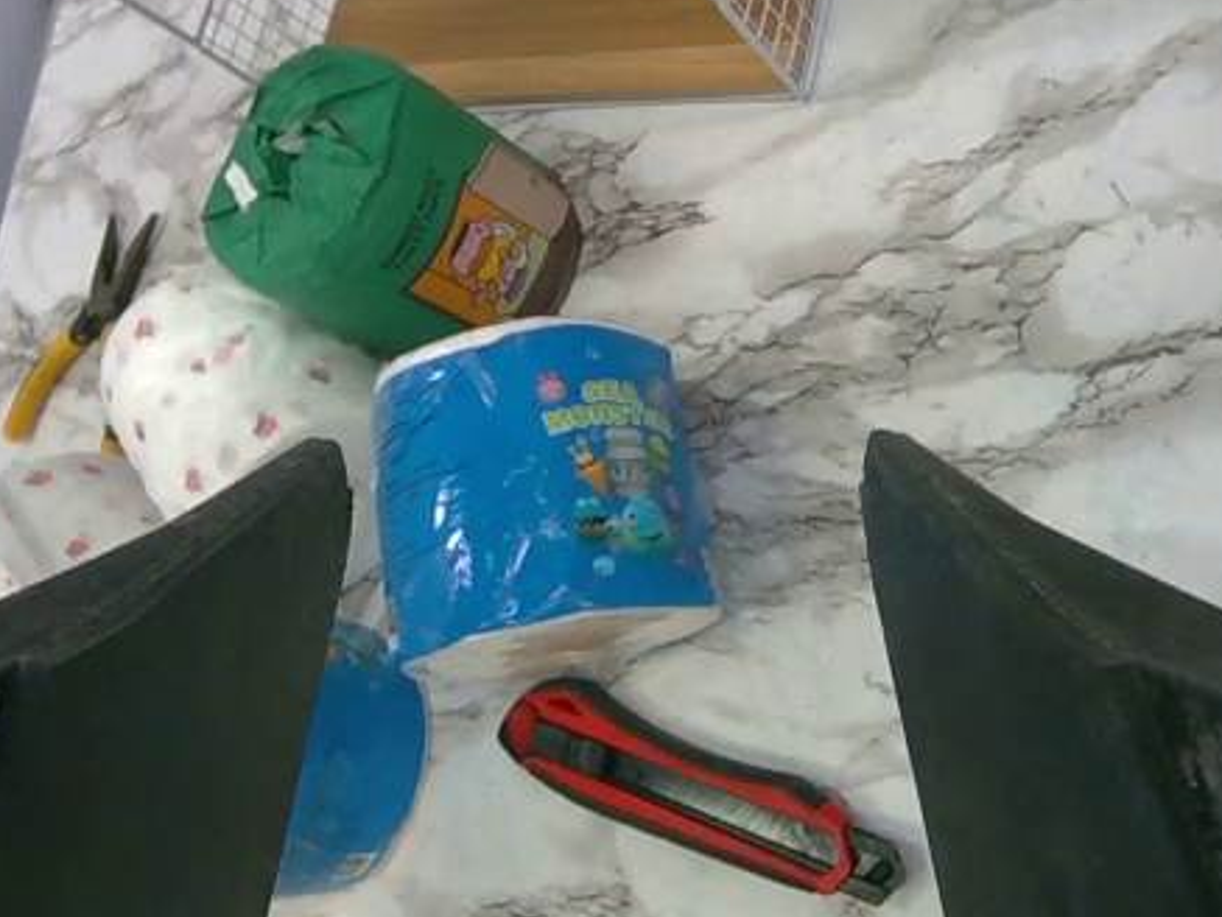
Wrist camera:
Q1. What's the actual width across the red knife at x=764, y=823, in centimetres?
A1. 3.2cm

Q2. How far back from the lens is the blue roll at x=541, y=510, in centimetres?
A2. 34.1cm

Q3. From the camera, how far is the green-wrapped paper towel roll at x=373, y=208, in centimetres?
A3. 39.3cm

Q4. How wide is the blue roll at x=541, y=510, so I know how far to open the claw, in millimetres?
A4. 106mm

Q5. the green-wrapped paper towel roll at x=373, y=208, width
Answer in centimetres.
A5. 10.0cm

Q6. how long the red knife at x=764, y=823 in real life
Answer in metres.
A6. 0.155m

